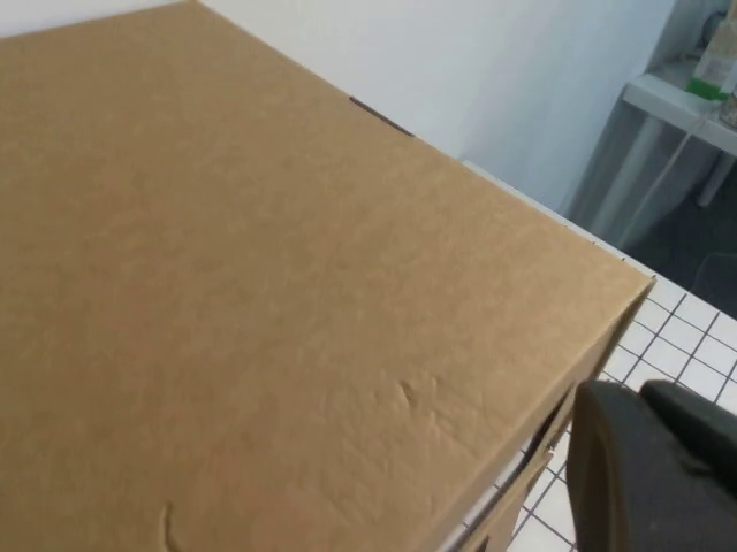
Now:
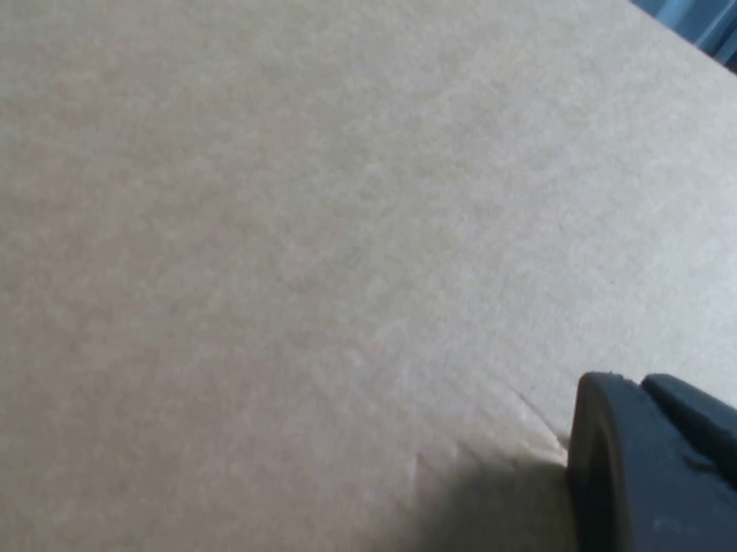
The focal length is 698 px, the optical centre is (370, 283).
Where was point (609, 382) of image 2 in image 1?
on the gripper
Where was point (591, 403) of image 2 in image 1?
on the gripper
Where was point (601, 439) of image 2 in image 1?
on the gripper
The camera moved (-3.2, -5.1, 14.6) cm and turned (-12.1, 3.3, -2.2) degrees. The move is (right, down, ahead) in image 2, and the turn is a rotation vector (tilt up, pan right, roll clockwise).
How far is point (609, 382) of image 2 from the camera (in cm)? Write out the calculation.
In image 1: it moves with the camera, so can't triangulate
Depth by eye ≈ 11.5 cm
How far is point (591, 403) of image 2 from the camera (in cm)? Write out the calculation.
In image 1: it moves with the camera, so can't triangulate
Depth by eye ≈ 10.9 cm
